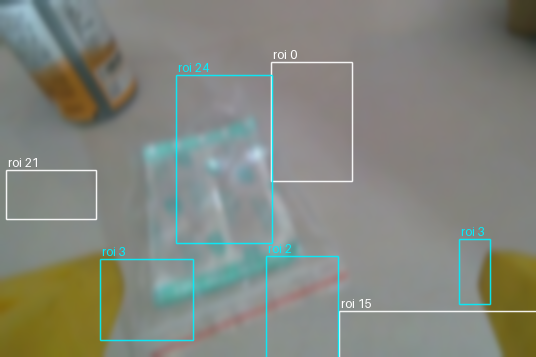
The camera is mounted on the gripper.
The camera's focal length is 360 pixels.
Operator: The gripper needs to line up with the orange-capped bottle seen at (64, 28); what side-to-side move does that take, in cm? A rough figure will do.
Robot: 12 left
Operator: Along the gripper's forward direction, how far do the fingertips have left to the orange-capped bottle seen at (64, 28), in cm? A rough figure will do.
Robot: 12
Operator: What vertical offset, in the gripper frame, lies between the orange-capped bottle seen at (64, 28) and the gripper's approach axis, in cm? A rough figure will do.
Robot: 4 up
